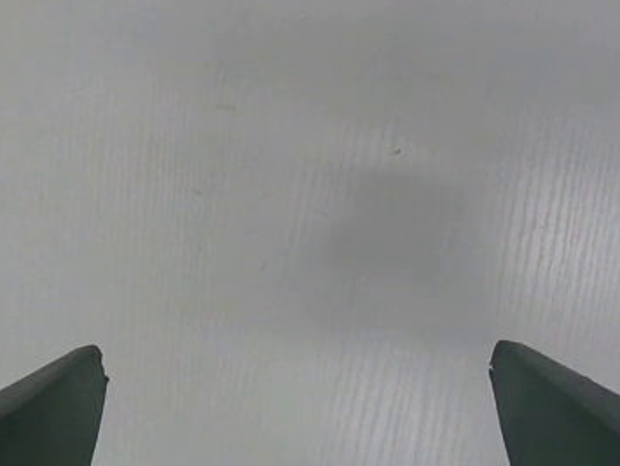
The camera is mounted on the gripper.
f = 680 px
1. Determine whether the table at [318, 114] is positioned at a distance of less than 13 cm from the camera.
Nope.
